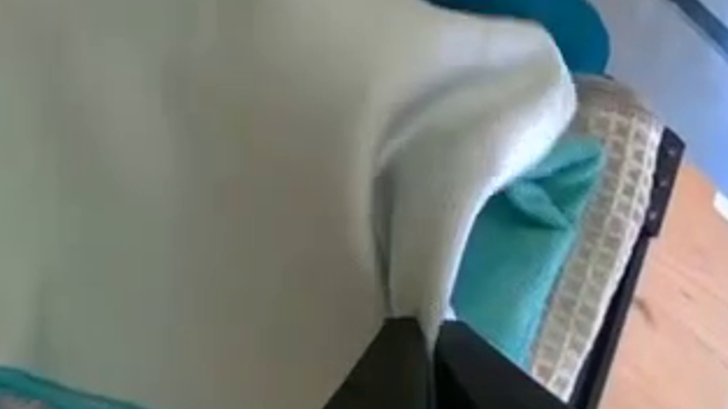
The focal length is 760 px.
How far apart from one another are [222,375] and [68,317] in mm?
48

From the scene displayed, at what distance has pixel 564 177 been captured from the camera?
25.7 centimetres

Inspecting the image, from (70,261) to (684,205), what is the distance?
0.342m

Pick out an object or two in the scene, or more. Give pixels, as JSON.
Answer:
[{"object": "pale grey-green microfiber towel", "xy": [180, 154]}]

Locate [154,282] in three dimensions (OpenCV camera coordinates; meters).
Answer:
(-0.049, 0.018, 0.176)

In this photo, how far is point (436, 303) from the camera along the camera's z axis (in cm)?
10.9

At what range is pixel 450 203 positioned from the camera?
0.388 feet

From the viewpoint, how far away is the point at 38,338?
0.608 feet

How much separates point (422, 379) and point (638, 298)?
0.334 metres

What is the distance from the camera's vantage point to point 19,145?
193mm

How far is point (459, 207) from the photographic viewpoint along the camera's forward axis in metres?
0.118

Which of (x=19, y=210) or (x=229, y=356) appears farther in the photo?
(x=19, y=210)

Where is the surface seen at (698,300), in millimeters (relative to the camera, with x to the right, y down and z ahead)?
(183, 53, 412)

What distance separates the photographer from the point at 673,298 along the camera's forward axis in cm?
40.0

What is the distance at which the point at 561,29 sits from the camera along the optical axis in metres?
0.324

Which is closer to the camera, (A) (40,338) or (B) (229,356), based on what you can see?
(B) (229,356)
